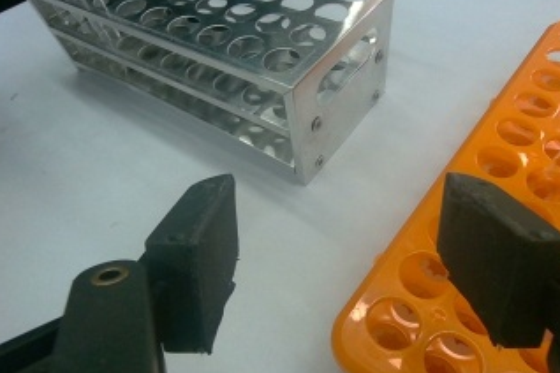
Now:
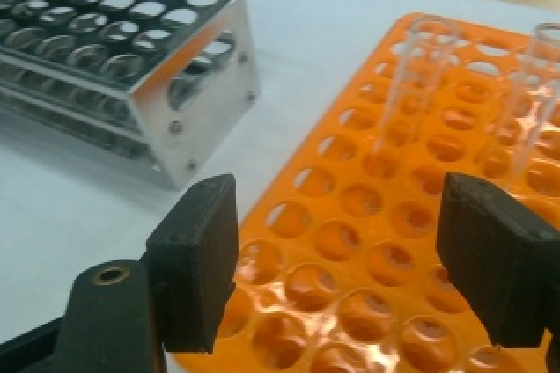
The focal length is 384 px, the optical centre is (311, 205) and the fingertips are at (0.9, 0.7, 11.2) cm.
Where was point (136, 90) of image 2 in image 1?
[295, 85]
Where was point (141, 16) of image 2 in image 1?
[291, 10]
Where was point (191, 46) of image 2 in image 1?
[344, 43]
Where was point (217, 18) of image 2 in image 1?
[368, 16]
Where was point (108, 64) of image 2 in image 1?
[264, 56]
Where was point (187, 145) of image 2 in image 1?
[321, 140]
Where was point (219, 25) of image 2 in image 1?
[368, 23]
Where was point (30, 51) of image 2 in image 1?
[189, 39]
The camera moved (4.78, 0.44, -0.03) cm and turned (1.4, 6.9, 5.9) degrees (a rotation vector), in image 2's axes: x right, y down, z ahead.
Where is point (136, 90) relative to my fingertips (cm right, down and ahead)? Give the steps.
In image 1: (295, 85)
Lens distortion: small
With the camera's turn undone = (295, 85) rotated by (-1.4, -6.9, -5.9) degrees = (237, 98)
Disparity in x = 237 - 136 = 101 px
Pixels from centre = 237 - 311 = -74 px
Depth = (focal length · move right - pixels from centre · move ahead) / disparity = (384 · 4.78 - (-74) · (-0.03)) / 101 = (1835.52 - 2.22) / 101 = 1833.3 / 101 = 18.2 cm
Right of the camera = (x - centre x) · depth / focal length = (136 - 311) · 18.2 / 384 = -8.3 cm
Down from the camera = (y - centre y) · depth / focal length = (90 - 205) · 18.2 / 384 = -5.5 cm
From the fingertips = (right, down, depth) - fingertips = (-8.3, -5.5, 18.2) - (0.9, 0.7, 11.2) = (-9.2, -6.2, 7.0) cm
Between the fingers? no
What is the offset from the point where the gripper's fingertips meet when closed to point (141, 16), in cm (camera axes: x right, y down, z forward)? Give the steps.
In image 1: (291, 10)
Lens distortion: small
With the camera's turn undone = (291, 10) rotated by (-1.4, -6.9, -5.9) degrees = (225, 24)
Disparity in x = 225 - 141 = 84 px
Pixels from centre = 225 - 311 = -86 px
Depth = (focal length · move right - pixels from centre · move ahead) / disparity = (384 · 4.78 - (-86) · (-0.03)) / 84 = (1835.52 - 2.58) / 84 = 1832.94 / 84 = 21.8 cm
Right of the camera ≈ -9.8 cm
Down from the camera ≈ -10.9 cm
From the fingertips = (right, down, depth) - fingertips = (-9.8, -10.9, 21.8) - (0.9, 0.7, 11.2) = (-10.7, -11.6, 10.6) cm
Between the fingers? no
